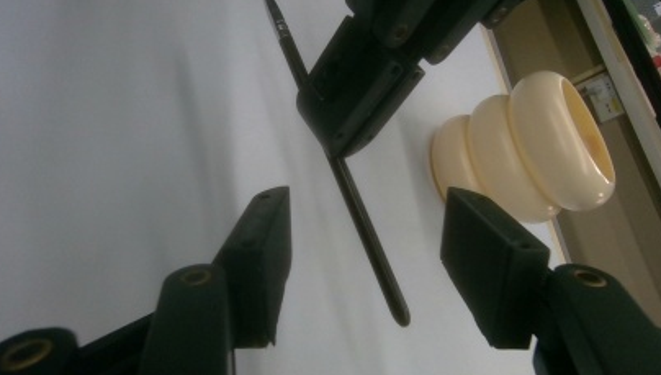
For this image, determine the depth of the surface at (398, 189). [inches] 9.5
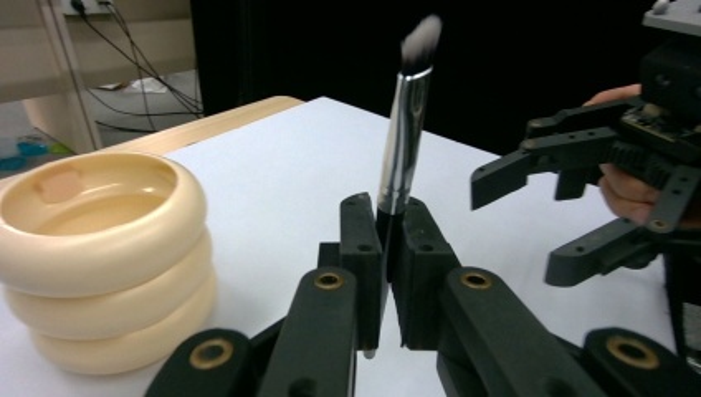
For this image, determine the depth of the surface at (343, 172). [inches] 16.7
